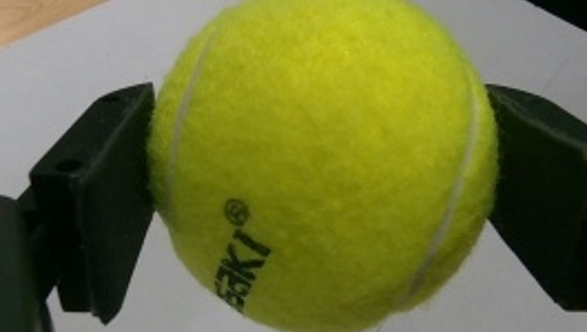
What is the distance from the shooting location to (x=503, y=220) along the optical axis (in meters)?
0.096

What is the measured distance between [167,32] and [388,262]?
32.9cm

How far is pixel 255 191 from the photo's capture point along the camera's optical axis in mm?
63

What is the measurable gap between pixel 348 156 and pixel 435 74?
18 mm

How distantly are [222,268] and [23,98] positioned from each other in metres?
0.283

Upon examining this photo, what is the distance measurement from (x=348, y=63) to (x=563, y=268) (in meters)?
0.052

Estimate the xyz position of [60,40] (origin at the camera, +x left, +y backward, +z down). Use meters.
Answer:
(0.164, -0.334, -0.088)

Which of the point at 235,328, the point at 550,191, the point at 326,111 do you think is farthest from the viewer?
the point at 235,328

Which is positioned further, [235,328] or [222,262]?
[235,328]

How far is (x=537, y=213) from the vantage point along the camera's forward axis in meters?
0.087

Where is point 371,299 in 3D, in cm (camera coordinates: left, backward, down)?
(-1.1, -7.1, 2.0)

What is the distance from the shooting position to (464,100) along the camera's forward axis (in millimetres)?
69

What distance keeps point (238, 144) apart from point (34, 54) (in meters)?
0.318

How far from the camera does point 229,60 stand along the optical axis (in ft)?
0.215

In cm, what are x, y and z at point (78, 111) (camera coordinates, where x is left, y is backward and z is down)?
(13.4, -29.7, -3.4)

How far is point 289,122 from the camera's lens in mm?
61

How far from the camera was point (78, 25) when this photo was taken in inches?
13.69

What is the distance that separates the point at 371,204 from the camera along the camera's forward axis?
6.2 cm

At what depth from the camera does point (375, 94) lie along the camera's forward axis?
0.062 metres

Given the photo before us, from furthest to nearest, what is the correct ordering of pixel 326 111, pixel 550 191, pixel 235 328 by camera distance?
1. pixel 235 328
2. pixel 550 191
3. pixel 326 111

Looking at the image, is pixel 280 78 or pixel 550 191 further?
pixel 550 191

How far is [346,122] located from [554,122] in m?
0.046
